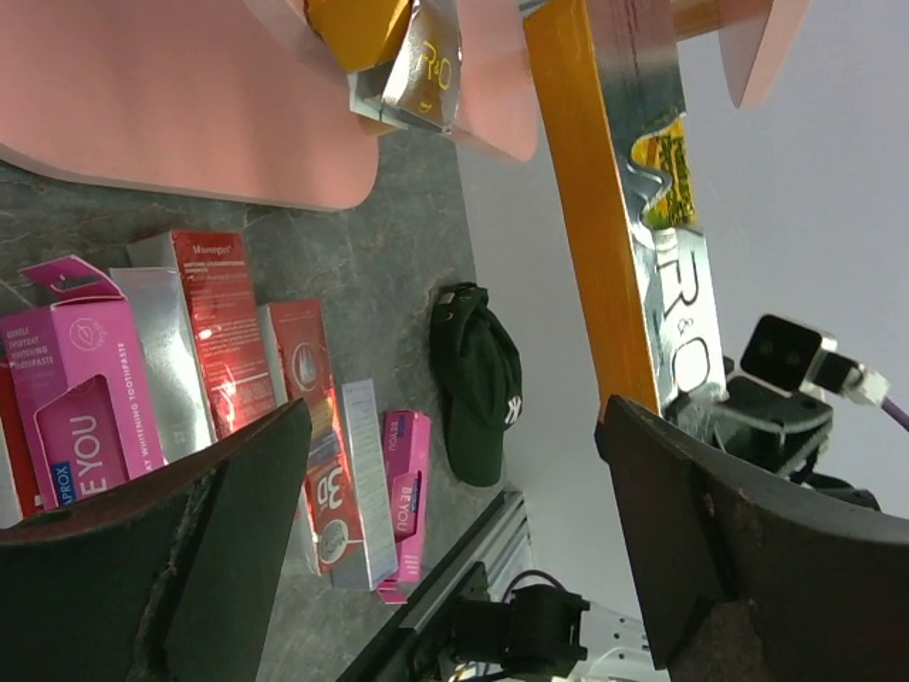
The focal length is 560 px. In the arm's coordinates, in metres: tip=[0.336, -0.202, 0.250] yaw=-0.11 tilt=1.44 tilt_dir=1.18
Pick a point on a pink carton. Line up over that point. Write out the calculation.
Pink carton: at (74, 351)
Going straight down, the gripper lands at: (39, 464)
Gap right in the image ≈ -0.014 m (measured in the arm's xy plane; from this camera angle, the point appears right of the landing spot)
Gap up in the image ≈ 0.041 m
Image right, in the arm's axes = (cos(yaw), sin(yaw)) = (cos(-0.11), sin(-0.11)) = (0.994, -0.110)
Image up, in the arm's axes = (-sin(yaw), cos(yaw)) = (0.110, 0.994)
Move = gap right * image right + gap up * image up = -0.014 * (0.994, -0.110) + 0.041 * (0.110, 0.994) = (-0.009, 0.042) m
Target = tip + move = (0.336, -0.202) + (-0.009, 0.042) = (0.327, -0.160) m
Distance to move = sqrt((-0.009)^2 + 0.042^2) = 0.043 m
Lined up before moving (within 0.02 m)? 0.043 >= 0.02, so no
